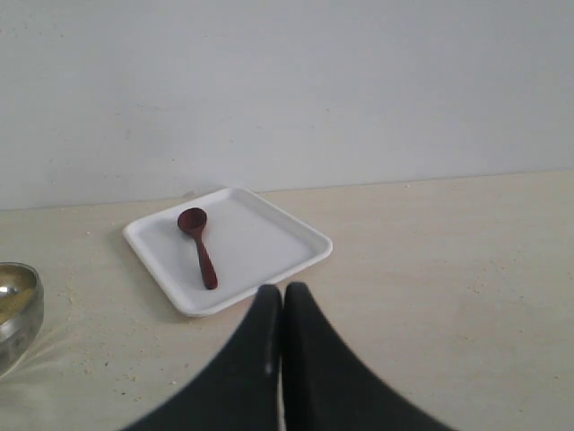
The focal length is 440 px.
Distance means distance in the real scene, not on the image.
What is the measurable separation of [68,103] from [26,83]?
61 millimetres

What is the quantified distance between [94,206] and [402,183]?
19.22 inches

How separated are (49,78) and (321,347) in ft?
2.216

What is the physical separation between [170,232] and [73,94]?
9.75 inches

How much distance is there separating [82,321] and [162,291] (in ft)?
0.274

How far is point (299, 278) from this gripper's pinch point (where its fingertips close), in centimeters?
37.1

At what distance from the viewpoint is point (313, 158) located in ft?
2.219

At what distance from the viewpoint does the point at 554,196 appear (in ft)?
1.976

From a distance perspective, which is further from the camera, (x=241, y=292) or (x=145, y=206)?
(x=145, y=206)

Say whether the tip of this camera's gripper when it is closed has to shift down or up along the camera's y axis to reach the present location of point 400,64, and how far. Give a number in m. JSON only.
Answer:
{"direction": "up", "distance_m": 0.212}

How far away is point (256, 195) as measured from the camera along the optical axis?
66.7cm

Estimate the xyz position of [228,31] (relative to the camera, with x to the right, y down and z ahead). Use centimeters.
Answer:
(-7.6, -22.0, 59.4)

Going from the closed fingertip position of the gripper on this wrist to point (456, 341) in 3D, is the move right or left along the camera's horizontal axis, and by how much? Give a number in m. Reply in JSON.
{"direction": "right", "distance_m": 0.148}

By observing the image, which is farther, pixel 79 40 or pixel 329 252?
pixel 79 40

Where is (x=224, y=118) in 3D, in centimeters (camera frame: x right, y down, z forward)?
(-8.9, -11.4, 65.2)

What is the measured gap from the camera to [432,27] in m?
0.581

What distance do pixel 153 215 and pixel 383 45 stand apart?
15.70 inches

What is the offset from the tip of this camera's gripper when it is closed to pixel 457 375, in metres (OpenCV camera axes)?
(0.137, 0.110, 0.233)

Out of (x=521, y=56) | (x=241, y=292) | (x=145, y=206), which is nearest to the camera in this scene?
(x=241, y=292)

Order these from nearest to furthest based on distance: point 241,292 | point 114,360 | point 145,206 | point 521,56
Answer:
point 114,360 < point 241,292 < point 521,56 < point 145,206

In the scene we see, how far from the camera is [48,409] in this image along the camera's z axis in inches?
14.29

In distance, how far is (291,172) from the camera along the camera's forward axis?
2.261ft

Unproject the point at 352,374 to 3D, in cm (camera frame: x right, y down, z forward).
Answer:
(1.1, 3.0, 7.5)

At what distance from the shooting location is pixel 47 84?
0.638 m

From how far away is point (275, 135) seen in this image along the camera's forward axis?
0.661m

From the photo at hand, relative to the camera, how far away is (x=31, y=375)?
39.8 cm

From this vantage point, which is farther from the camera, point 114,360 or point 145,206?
point 145,206
